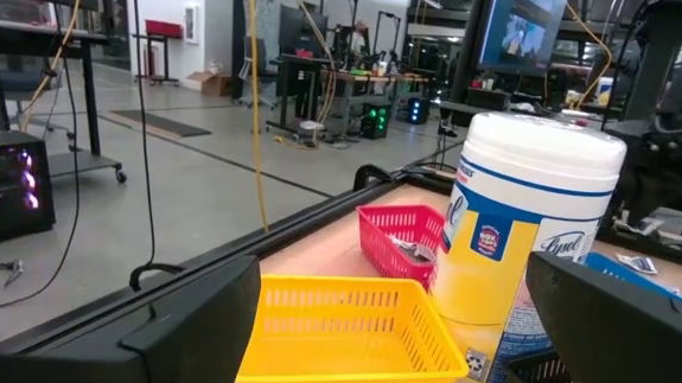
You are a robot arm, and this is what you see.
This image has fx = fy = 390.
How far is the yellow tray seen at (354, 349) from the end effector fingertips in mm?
243 mm
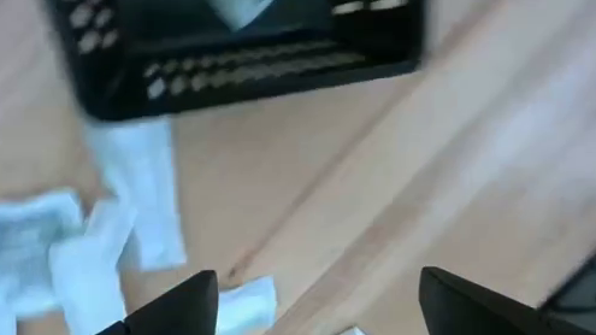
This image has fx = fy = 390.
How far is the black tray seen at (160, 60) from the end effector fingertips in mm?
101 mm
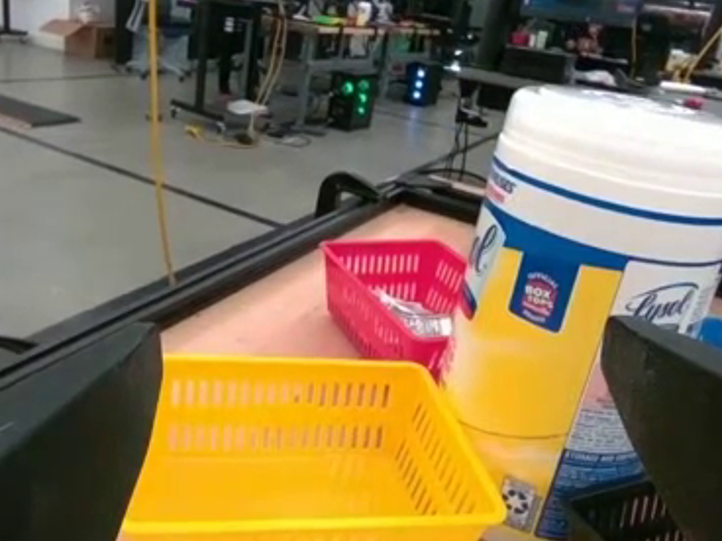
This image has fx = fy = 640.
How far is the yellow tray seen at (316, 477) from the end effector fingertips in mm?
250 mm
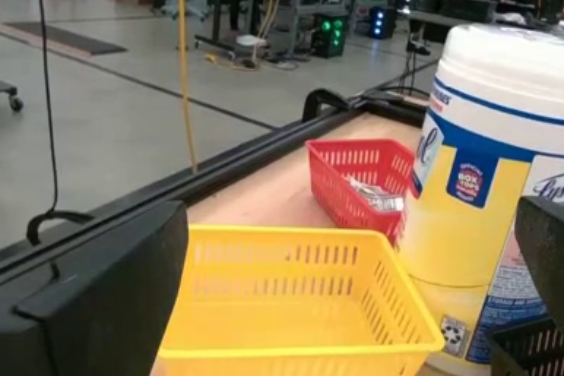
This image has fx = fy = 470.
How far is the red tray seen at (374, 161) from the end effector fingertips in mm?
438 mm
